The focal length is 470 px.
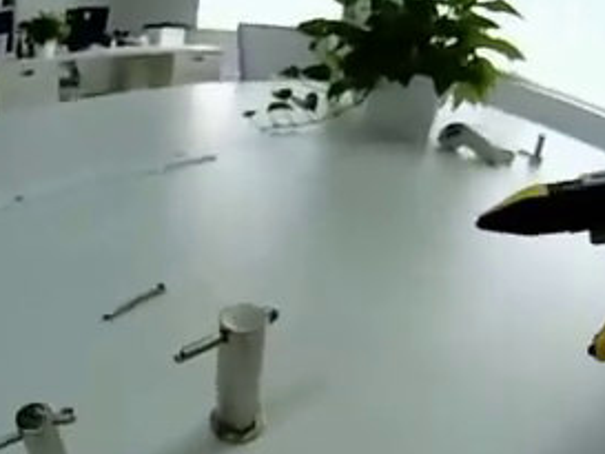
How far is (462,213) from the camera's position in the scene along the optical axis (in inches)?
21.14

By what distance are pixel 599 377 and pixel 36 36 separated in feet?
11.497

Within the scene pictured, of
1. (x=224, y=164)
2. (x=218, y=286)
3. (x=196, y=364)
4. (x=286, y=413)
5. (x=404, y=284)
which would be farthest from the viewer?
(x=224, y=164)

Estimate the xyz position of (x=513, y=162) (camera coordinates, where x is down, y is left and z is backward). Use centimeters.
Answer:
(-14.6, -42.4, -88.9)

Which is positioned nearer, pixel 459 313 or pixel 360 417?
pixel 360 417

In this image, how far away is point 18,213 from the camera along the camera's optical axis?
0.403 meters

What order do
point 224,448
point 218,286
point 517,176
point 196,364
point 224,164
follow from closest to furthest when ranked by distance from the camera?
point 224,448 → point 196,364 → point 218,286 → point 224,164 → point 517,176

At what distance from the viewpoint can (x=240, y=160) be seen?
602 millimetres

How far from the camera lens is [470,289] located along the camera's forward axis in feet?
1.210

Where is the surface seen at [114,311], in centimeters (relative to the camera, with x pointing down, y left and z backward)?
(5.0, 11.9, -27.8)

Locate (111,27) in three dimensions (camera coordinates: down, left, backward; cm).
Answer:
(-262.6, 231.3, -523.0)

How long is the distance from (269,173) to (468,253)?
0.825ft

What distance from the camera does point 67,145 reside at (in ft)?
2.055

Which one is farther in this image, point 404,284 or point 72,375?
point 404,284

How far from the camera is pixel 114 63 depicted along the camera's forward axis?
3958mm

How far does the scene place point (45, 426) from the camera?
122 mm

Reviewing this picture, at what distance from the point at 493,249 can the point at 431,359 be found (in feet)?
0.721

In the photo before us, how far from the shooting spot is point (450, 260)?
0.413 metres

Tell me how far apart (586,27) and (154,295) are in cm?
249.7

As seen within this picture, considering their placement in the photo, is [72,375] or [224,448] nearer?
[224,448]

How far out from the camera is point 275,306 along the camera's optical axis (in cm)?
30.8

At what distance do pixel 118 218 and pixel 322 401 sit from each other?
271mm

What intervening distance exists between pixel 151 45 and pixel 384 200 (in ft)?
11.954
